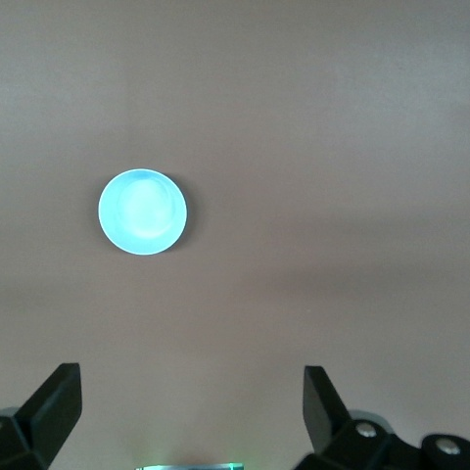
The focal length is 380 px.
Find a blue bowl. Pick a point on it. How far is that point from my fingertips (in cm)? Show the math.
Where the fingertips would meet: at (195, 374), depth ≈ 16.4 cm
Blue bowl: at (143, 214), depth ≈ 56.0 cm
Forward = object depth - fingertip depth = 56.0 - 16.4 = 39.6 cm
Right of the fingertips ≈ -10.3 cm
Down from the fingertips ≈ -9.2 cm
Distance = √(forward² + right² + down²) = √(39.6² + (-10.3)² + (-9.2)²) = 41.9 cm
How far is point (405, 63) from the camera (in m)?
0.536
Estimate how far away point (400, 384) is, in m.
0.654
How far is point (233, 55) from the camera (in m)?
0.521
